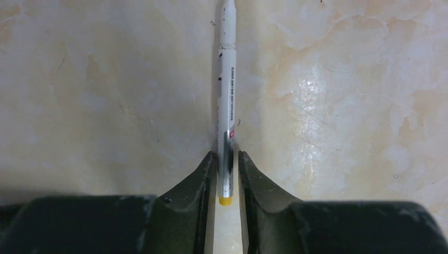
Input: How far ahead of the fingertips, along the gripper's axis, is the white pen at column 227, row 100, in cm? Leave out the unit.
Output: 1.9
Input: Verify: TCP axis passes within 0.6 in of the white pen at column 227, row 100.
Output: no
